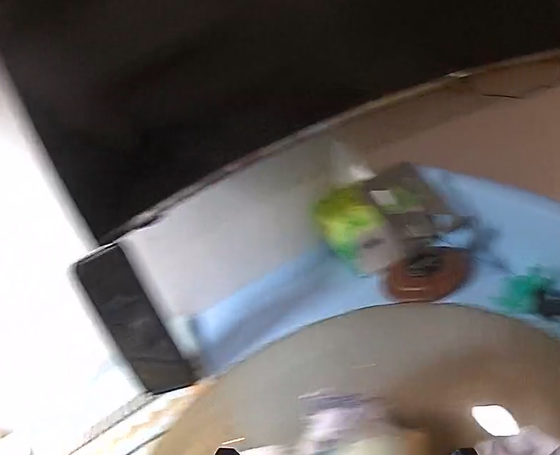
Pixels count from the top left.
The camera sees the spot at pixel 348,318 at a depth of 277 millimeters.
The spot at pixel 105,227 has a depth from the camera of 385 millimeters.
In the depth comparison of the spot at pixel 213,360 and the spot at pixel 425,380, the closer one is the spot at pixel 425,380.
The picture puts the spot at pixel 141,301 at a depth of 382 millimeters.
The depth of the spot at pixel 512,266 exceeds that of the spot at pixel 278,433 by 94 millimeters.
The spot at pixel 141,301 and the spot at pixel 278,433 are 189 millimeters apart.
